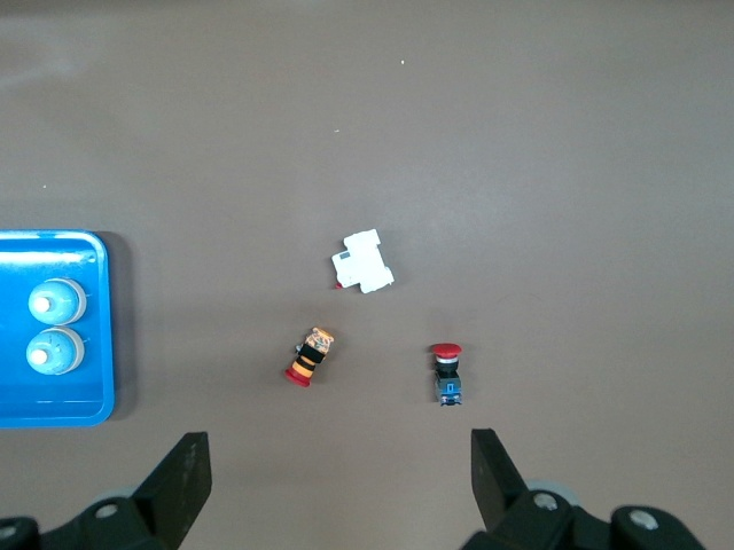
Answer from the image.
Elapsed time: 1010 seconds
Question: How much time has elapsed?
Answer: The elapsed time is 1010 seconds.

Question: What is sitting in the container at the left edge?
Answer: Two rounded light blue objects with white tips are in it.

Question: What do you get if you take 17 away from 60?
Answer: It's 43

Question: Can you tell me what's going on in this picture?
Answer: Two dark gripper fingers reach in over a plain grey surface with three small toy-like items scattered on it and a blue tray holding two light blue objects at the left.

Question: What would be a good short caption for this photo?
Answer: Small toys awaiting a gripper

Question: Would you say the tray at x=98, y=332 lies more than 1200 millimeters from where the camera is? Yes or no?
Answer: no

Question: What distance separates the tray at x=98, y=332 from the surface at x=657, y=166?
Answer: The distance is about 806 millimeters.

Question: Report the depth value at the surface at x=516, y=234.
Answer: Estimated at 610 millimeters.

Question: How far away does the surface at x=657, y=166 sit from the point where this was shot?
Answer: 605 millimeters or so.

